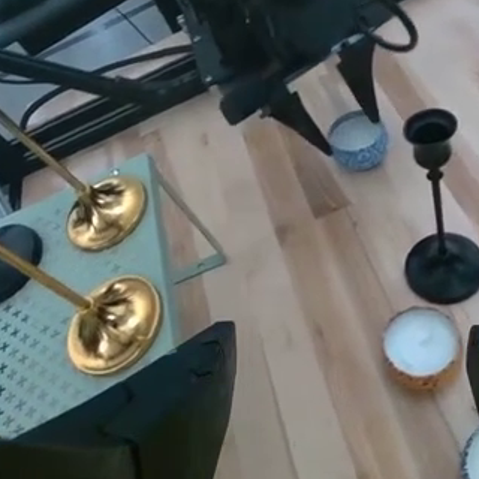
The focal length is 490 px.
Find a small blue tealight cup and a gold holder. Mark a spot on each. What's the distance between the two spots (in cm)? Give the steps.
Small blue tealight cup: pixel (358, 138), depth ≈ 49.1 cm
Gold holder: pixel (105, 214), depth ≈ 34.7 cm
Difference in the image plane ≈ 21.7 cm
Depth difference = 49.1 - 34.7 = 14.4 cm
Straight-line distance = √(difference in the image plane² + depth difference²) = √(21.7² + 14.4²) = 26.0 cm
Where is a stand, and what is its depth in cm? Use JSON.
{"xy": [445, 267], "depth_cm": 41.1}
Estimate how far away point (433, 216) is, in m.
0.459
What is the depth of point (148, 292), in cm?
30.1
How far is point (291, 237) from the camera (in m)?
0.494
